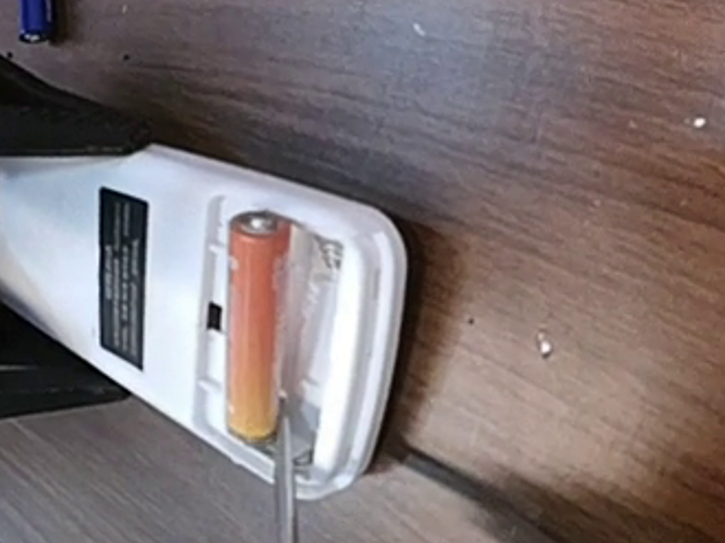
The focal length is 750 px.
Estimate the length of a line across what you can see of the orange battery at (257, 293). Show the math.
Actual size ~ 4.1 cm
Endpoints: (255, 440), (259, 214)
Size in pixels = sqrt((259 - 255)**2 + (440 - 214)**2) = 226 px
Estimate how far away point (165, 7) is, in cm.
15.8
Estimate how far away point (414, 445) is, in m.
0.13
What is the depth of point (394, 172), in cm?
12.6
